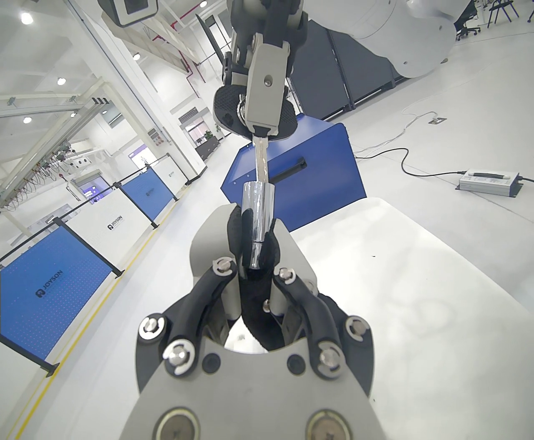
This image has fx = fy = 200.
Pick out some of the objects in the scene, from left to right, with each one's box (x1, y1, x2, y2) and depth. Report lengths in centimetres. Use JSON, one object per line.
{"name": "white partition panel", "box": [68, 190, 150, 266], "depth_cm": 340.2}
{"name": "blue partition panel", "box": [122, 168, 173, 220], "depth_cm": 464.8}
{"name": "white partition panel", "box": [153, 157, 187, 195], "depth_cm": 581.5}
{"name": "blue box", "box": [221, 115, 366, 231], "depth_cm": 60.3}
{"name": "dark gray panel", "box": [291, 20, 348, 119], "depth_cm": 353.8}
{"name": "dark gray panel", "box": [331, 31, 394, 102], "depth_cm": 335.0}

